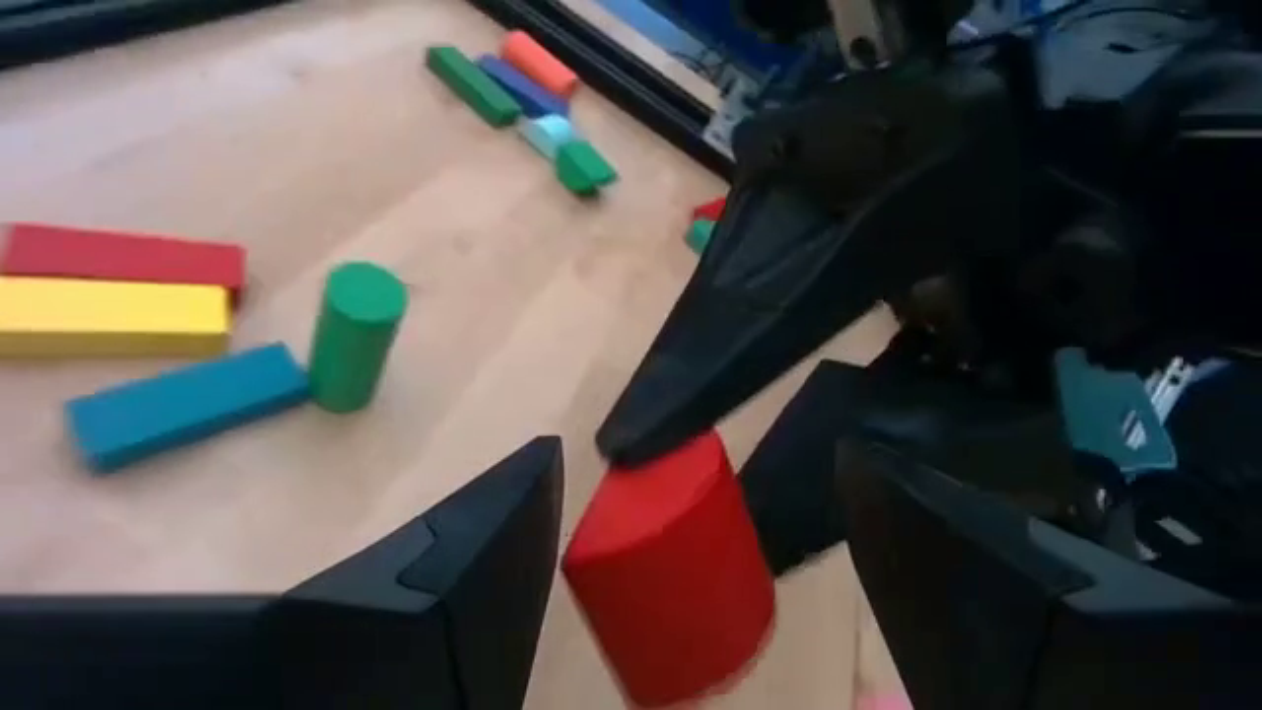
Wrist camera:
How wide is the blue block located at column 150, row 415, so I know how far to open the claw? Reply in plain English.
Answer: From the image, the width of the blue block located at column 150, row 415 is estimated at 2.7 cm.
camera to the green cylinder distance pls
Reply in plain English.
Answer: The green cylinder appears at a camera distance of 23.7 cm.
